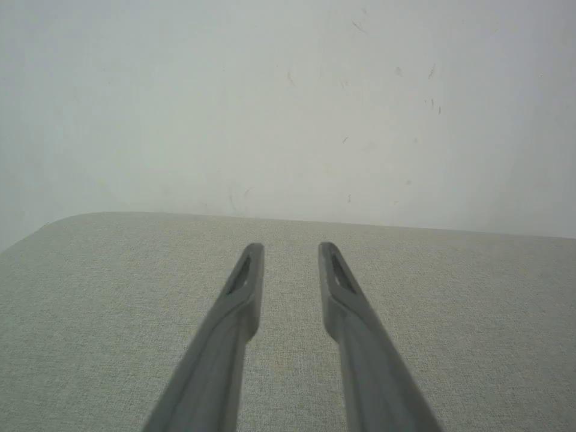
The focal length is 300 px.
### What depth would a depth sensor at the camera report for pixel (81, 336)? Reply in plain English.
The camera sees pixel (81, 336) at a depth of 10.7 inches.

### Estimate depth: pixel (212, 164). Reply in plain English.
The camera is separated from pixel (212, 164) by 24.8 inches.

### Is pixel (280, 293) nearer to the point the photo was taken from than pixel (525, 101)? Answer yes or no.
Yes

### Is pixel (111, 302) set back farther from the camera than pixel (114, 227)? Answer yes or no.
No

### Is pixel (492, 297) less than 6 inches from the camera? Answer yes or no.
No

